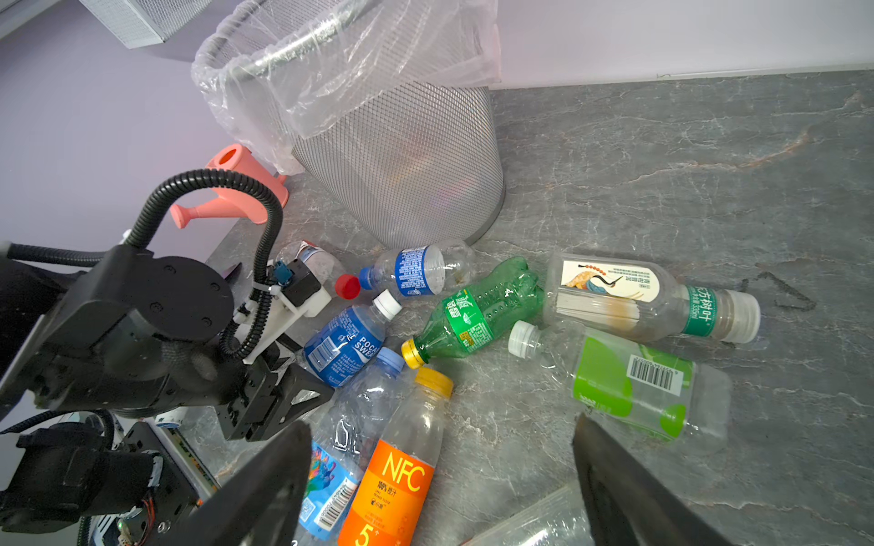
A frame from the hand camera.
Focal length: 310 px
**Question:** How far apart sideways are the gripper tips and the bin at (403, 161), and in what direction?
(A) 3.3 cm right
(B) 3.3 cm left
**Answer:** (B)

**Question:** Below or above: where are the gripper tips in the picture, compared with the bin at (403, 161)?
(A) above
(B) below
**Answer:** (B)

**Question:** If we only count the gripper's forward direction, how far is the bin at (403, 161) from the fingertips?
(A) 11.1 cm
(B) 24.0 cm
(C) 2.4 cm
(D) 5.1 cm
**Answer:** (B)

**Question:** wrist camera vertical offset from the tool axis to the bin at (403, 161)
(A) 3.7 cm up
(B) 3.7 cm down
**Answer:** (A)

